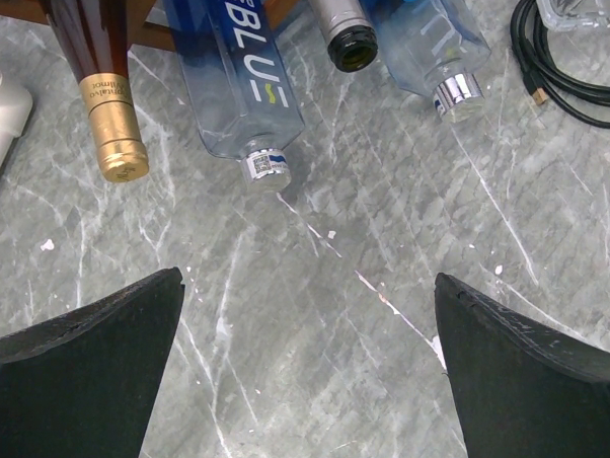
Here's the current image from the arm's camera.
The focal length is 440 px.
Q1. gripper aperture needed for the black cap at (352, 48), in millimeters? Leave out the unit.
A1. 28

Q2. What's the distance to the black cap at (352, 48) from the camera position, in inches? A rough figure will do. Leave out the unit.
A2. 10

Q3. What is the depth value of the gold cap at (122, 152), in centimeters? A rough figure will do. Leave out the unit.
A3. 26

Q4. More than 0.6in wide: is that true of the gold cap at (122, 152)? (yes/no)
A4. yes

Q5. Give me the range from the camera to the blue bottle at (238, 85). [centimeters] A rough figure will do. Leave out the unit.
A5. 30

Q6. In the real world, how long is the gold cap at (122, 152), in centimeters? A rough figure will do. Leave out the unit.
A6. 7

